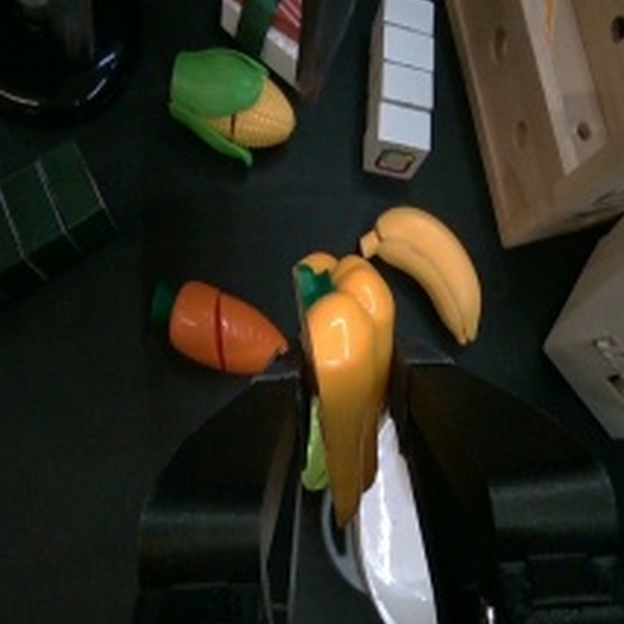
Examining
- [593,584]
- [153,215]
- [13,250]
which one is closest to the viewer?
[593,584]

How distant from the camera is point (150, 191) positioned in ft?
0.961

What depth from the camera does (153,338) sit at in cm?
27.8

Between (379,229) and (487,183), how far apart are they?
10.3 cm

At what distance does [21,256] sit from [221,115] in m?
0.120

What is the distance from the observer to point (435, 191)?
1.082 ft

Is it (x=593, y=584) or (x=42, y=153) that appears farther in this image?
(x=42, y=153)

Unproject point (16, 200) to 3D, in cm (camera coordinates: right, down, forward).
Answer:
(-15.1, -4.3, 23.7)

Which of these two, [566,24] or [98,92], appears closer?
[98,92]

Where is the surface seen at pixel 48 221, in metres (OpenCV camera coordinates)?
(-0.135, -0.035, 0.238)

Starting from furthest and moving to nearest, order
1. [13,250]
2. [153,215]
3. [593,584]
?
[153,215]
[13,250]
[593,584]

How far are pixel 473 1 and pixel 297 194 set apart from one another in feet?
0.548

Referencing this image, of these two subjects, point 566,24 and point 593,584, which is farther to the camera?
point 566,24

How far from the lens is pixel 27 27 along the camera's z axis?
0.272 m

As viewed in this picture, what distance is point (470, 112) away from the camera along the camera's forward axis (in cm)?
34.7

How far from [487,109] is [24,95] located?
29.9 centimetres

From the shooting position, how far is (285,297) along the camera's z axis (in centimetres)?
29.6

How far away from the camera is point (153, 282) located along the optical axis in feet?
0.929

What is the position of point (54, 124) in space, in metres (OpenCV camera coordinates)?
(-0.157, -0.086, 0.282)

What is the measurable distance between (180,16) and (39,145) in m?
0.113

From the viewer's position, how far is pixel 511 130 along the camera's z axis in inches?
11.88

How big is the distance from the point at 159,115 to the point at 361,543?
23.4 centimetres

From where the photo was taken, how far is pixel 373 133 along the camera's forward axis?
0.297m
